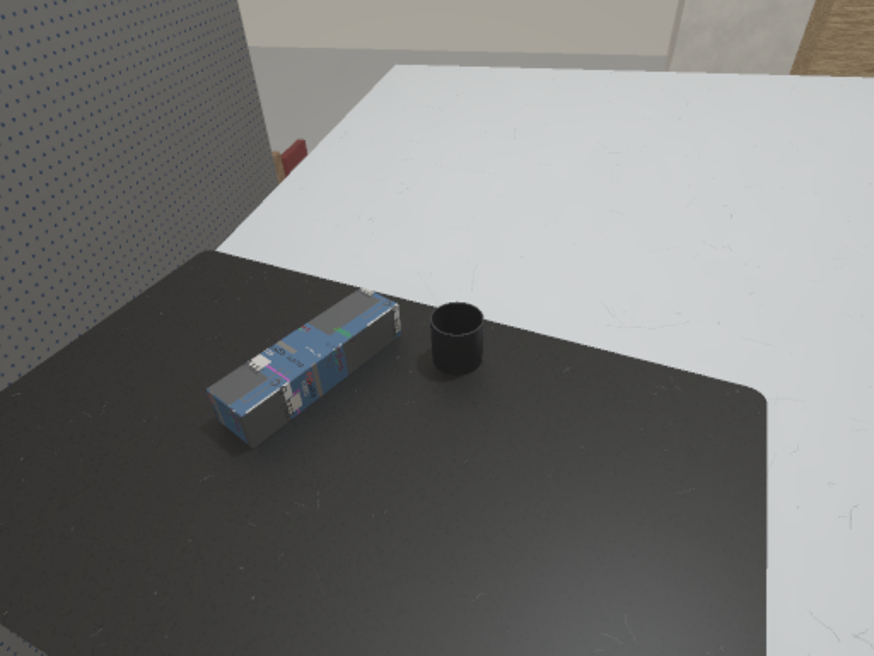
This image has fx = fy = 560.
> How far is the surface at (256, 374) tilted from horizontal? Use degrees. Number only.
0
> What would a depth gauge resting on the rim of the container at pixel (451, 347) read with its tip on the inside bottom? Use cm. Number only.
3.6
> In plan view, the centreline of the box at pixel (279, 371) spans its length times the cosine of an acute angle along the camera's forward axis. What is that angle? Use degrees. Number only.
41
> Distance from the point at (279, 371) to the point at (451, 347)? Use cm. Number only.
12.6
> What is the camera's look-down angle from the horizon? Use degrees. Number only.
40
